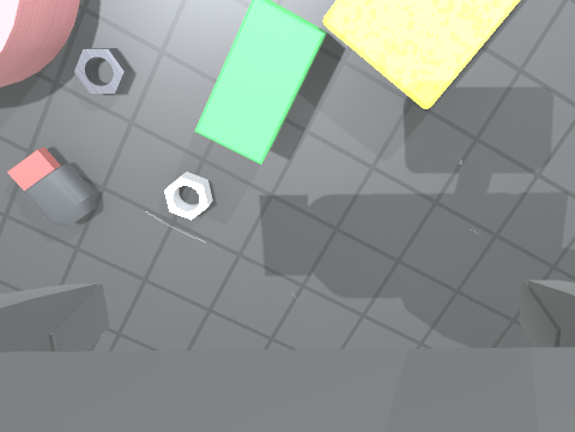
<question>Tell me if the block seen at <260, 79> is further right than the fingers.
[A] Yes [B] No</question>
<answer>B</answer>
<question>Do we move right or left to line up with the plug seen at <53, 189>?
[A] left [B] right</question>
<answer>A</answer>
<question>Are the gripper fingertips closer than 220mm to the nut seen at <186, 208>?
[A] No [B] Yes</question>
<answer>B</answer>
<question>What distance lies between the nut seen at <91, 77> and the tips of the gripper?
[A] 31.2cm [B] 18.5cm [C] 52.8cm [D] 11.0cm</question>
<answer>B</answer>
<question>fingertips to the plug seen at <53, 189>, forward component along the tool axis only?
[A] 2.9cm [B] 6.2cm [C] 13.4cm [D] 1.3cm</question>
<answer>C</answer>
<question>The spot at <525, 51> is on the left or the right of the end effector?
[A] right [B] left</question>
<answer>A</answer>
